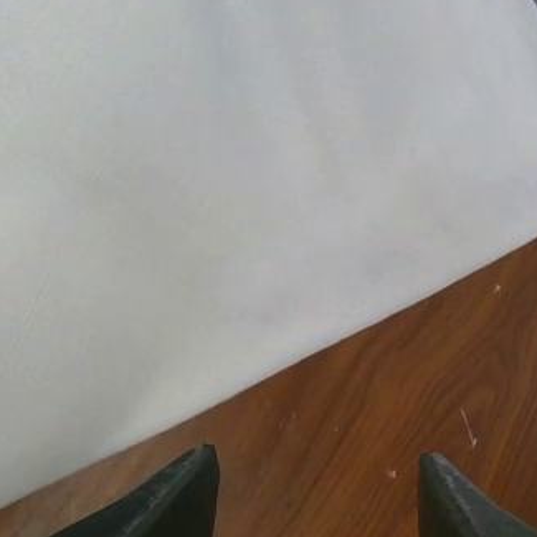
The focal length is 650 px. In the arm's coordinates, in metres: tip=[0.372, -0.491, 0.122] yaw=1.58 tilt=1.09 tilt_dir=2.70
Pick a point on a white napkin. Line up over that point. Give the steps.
White napkin: pixel (118, 185)
Going straight down, the gripper lands at: (139, 444)
Offset right in the picture ≈ -0.012 m
Offset up in the picture ≈ 0.088 m
Picture right, in the arm's axes = (cos(yaw), sin(yaw)) = (cos(1.58), sin(1.58)) = (-0.009, 1.000)
Picture up, in the arm's axes = (-sin(yaw), cos(yaw)) = (-1.000, -0.009)
Move = offset right · picture right + offset up · picture up = -0.012 · (-0.009, 1.000) + 0.088 · (-1.000, -0.009) = (-0.088, -0.013) m
Goal = tip + move = (0.372, -0.491) + (-0.088, -0.013) = (0.284, -0.504) m
Length of the move = √((-0.088)² + (-0.013)²) = 0.089 m
Lined up to begin with (within 0.02 m)? 0.089 ≥ 0.02, so no
